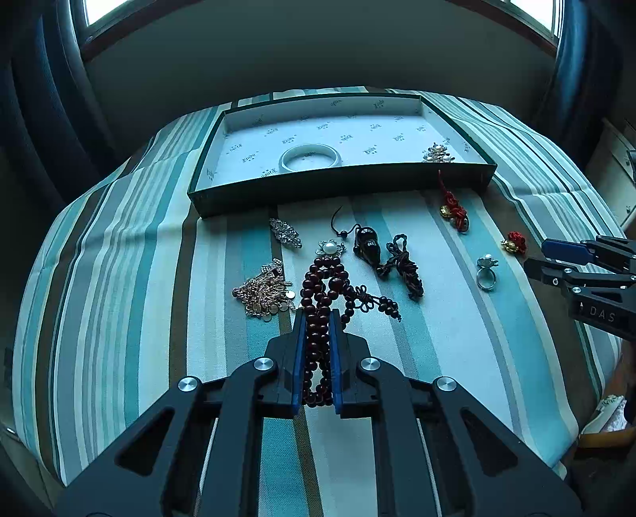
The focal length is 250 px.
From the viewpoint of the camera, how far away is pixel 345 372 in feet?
0.252

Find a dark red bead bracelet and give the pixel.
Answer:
[324,286]

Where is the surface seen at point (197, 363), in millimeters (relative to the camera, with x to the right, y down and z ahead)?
(-87, 76, 149)

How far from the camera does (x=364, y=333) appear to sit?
15.9 centimetres

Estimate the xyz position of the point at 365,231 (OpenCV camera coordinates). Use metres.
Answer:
(0.038, -0.021, 0.193)

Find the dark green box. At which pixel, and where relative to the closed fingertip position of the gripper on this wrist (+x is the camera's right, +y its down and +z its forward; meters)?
[338,185], offset (0.019, -0.101, 0.089)

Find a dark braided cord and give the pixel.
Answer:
(406, 267)

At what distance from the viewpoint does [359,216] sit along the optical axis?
21.8 cm

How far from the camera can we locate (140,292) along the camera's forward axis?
182mm

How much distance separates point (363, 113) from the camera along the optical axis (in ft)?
1.130

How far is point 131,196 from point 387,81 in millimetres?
828

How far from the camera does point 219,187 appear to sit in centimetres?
19.8

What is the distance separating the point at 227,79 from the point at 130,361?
787mm

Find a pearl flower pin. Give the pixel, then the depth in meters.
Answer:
(330, 249), 0.191 meters

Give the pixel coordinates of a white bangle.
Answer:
[310,157]

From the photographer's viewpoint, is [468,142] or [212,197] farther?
[468,142]

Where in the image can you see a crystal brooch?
(284, 233)

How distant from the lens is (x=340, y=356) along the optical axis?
3.34 inches

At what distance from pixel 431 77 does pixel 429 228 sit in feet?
2.709

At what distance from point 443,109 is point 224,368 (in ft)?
1.950

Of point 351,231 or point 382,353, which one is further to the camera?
point 351,231

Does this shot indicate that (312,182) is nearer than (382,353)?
No

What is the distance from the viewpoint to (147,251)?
209 millimetres
